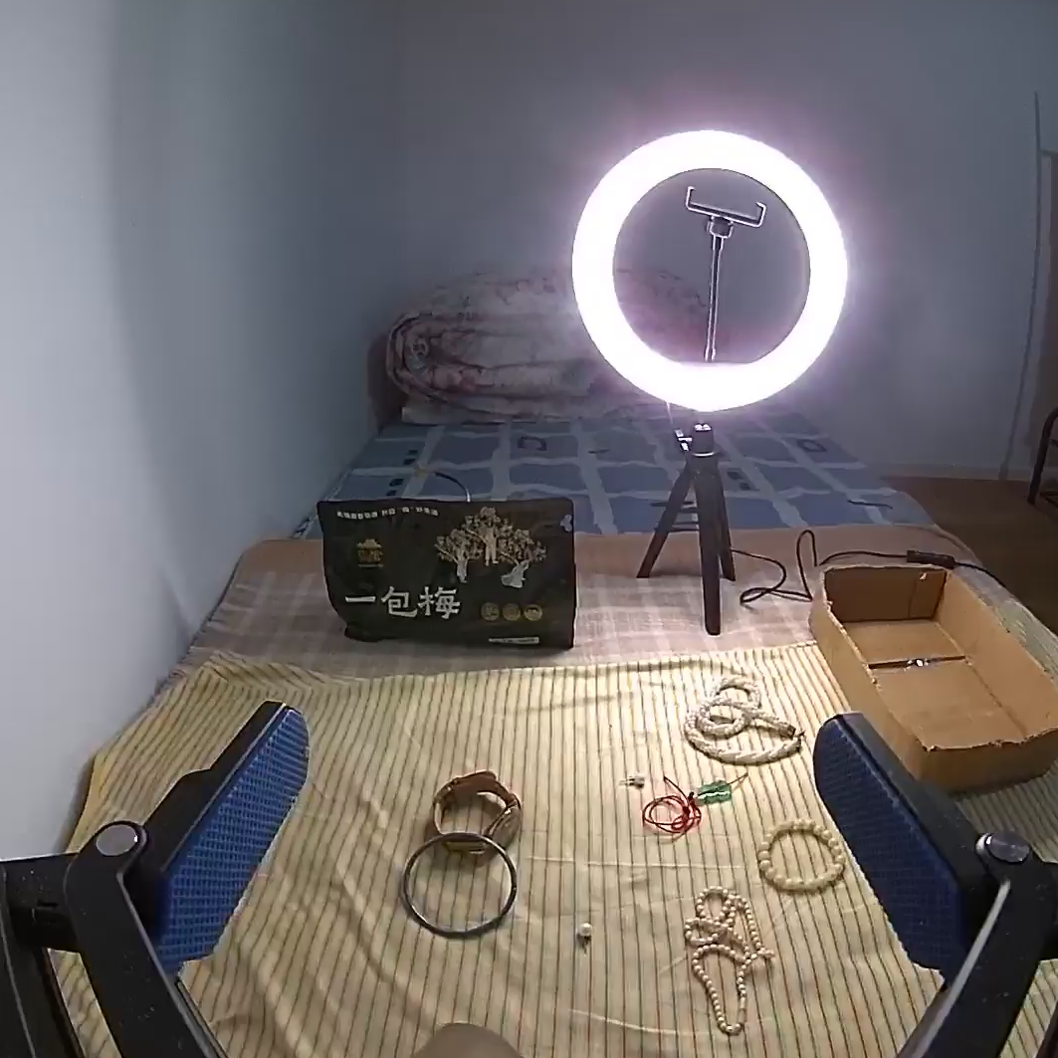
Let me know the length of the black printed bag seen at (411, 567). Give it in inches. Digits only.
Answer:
9.4
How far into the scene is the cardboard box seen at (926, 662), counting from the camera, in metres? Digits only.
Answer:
0.514
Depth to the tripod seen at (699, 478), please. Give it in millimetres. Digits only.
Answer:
595
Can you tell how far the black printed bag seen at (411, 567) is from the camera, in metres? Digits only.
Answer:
0.557
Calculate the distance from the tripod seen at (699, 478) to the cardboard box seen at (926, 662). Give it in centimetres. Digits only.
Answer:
29.7
